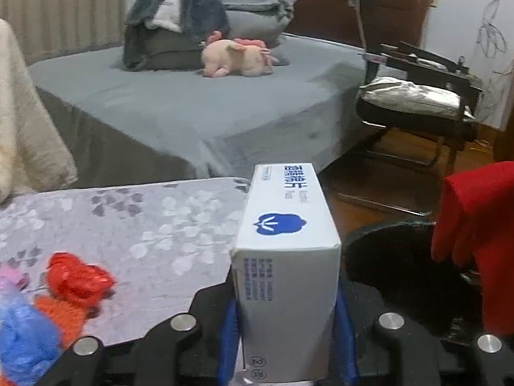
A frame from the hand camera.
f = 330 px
Prompt: With sorted(objs, key=lambda o: -o.x), would the blue plastic bag at (27, 341) appear after or before a detection at the image's centre column? Answer in JSON.
Response: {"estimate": "after"}

Prompt: Which way should the blue plastic bag at (27, 341) be pushed to move it toward the middle of the photo, left or right? Answer in JSON.
Response: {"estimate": "right"}

